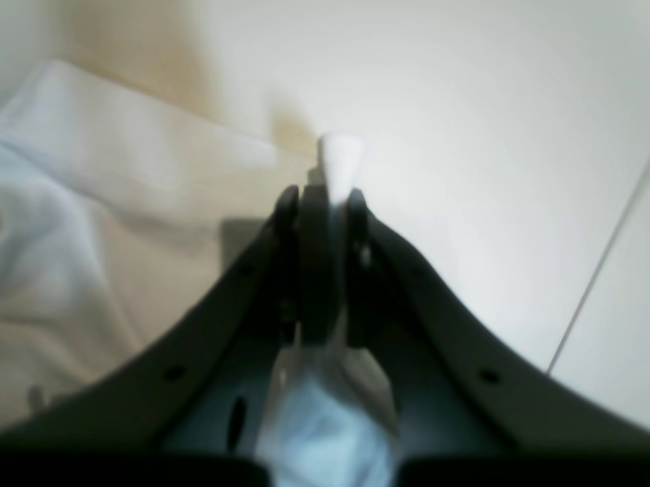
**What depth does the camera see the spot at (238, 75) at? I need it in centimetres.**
Roughly 14.1 centimetres.

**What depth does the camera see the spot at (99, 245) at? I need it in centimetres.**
Roughly 14.8 centimetres.

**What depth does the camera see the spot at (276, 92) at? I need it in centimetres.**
Roughly 14.2 centimetres.

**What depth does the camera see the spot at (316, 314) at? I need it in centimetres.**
Roughly 9.5 centimetres.

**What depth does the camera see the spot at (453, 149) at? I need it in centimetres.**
Roughly 14.5 centimetres.

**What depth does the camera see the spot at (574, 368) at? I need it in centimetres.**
Roughly 15.4 centimetres.

